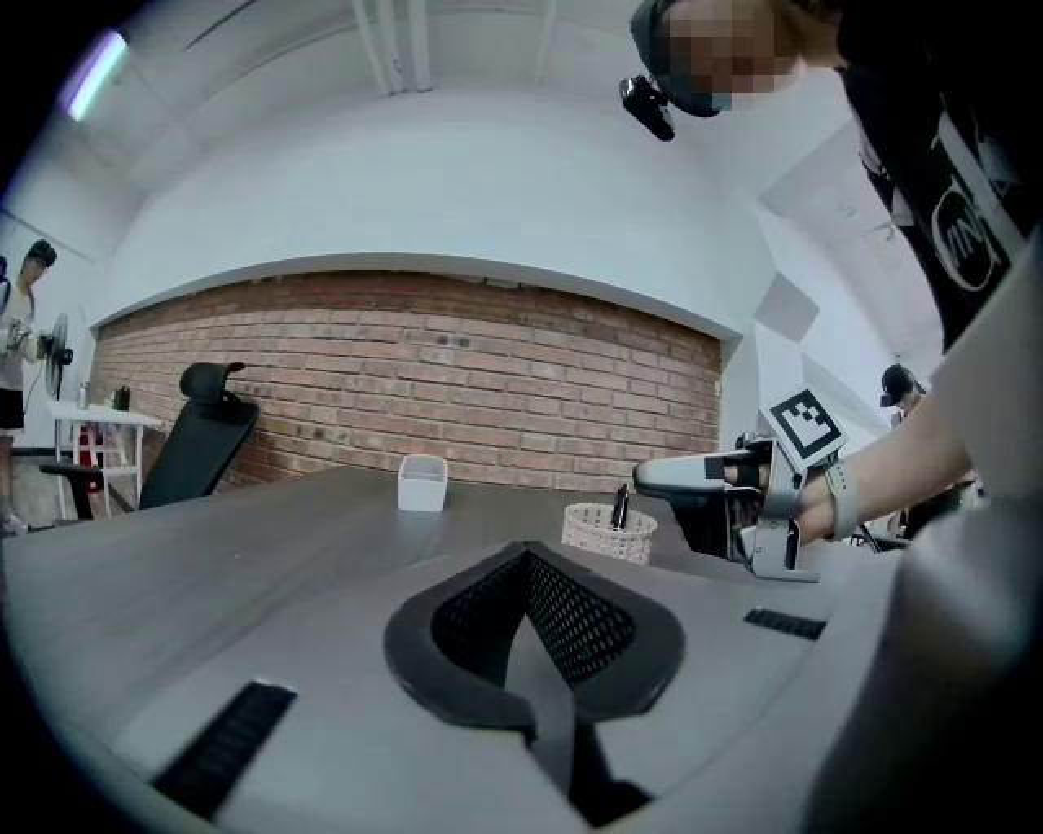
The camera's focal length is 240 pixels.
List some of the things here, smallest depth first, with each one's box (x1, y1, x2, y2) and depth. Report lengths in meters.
- white woven basket: [562, 503, 657, 564]; 0.196 m
- white plastic container: [398, 454, 448, 511]; 0.433 m

